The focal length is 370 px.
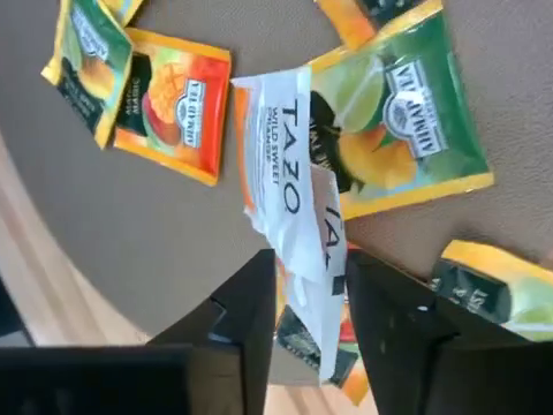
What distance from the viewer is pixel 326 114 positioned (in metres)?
0.149

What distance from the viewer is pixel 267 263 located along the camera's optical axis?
0.310 ft

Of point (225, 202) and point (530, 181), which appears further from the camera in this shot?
point (225, 202)

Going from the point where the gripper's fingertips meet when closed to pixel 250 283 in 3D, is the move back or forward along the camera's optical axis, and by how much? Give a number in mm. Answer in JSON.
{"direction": "back", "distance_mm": 27}

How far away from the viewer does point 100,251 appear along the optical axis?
0.270 m

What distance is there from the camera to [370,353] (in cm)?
8.8

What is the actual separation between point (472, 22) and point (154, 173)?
16.9 centimetres

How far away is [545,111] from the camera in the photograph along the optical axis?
0.374 feet

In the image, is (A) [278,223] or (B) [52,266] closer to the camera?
(A) [278,223]

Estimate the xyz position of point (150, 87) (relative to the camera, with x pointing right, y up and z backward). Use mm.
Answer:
(-64, 62, -192)

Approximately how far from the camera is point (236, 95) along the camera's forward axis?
0.554 feet

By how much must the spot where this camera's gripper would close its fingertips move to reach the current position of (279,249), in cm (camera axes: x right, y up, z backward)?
(-1.1, 0.5, -1.0)

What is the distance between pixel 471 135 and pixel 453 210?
2.8cm

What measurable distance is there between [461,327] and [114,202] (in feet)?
0.745

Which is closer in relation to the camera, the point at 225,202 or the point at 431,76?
the point at 431,76

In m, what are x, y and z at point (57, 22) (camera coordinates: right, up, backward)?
(-0.129, 0.109, -0.221)

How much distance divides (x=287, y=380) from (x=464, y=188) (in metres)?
0.143

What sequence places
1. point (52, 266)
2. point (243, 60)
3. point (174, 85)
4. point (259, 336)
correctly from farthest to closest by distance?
point (52, 266), point (174, 85), point (243, 60), point (259, 336)

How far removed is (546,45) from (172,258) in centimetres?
20.4

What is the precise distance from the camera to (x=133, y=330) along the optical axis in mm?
281

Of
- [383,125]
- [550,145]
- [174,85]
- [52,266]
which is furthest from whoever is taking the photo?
[52,266]

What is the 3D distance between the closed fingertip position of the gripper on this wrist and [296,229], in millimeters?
13

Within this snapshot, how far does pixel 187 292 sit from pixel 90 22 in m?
0.159

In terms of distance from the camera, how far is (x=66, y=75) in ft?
0.743

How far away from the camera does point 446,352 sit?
0.057 meters

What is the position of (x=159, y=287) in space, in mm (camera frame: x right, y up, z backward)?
(-76, -52, -246)

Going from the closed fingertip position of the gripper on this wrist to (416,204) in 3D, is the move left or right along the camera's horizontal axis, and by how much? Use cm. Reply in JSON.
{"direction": "right", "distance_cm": 4.1}
